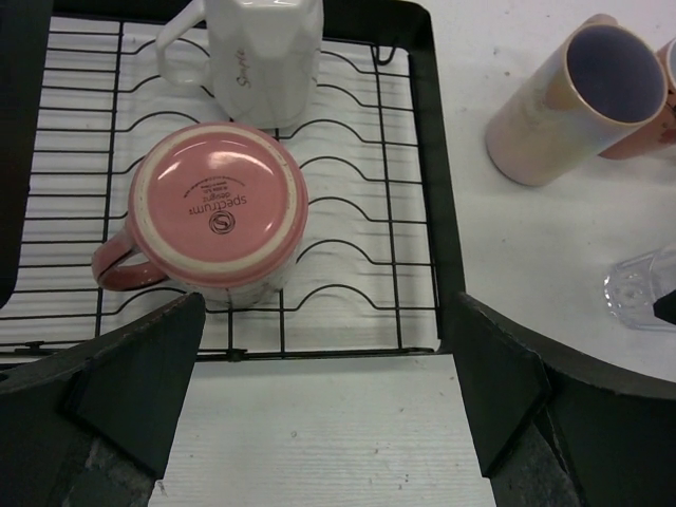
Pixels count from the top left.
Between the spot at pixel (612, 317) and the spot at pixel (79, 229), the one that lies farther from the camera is the spot at pixel (612, 317).
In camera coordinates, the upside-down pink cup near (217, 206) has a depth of 0.195 m.
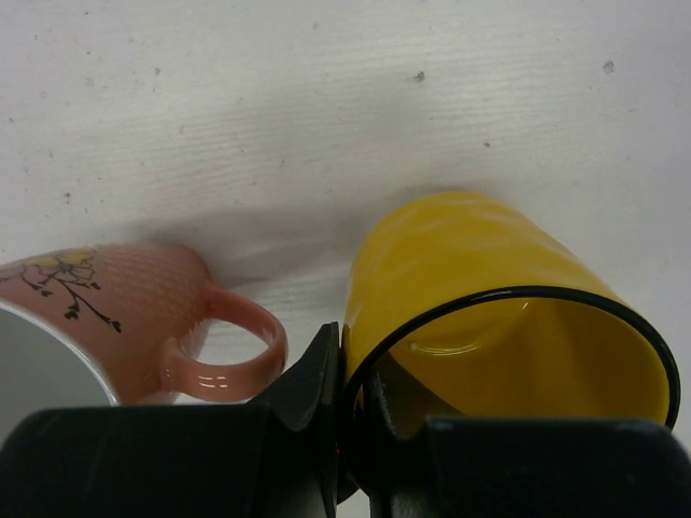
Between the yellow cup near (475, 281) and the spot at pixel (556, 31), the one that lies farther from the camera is the spot at pixel (556, 31).
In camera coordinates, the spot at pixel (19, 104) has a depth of 0.192 m.
